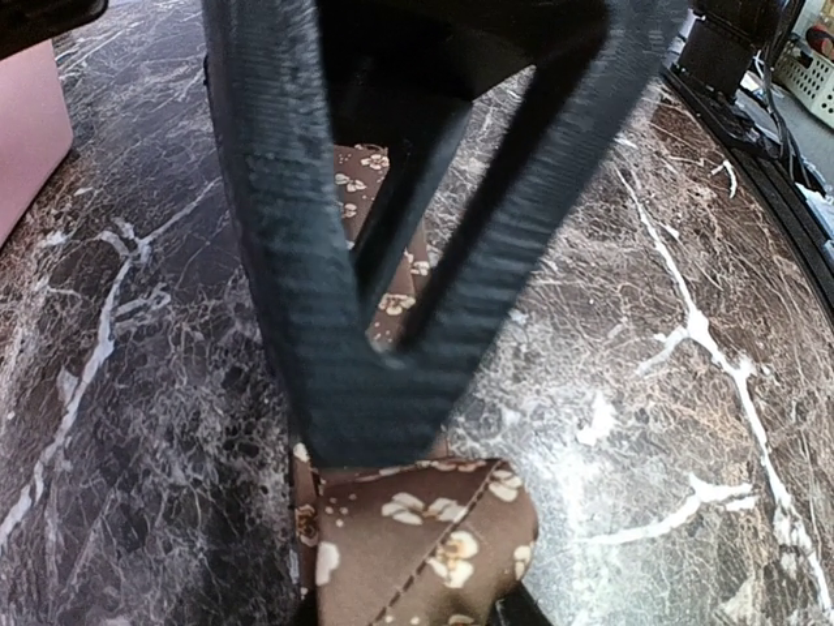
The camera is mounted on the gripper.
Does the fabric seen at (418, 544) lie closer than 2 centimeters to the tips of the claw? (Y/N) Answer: N.
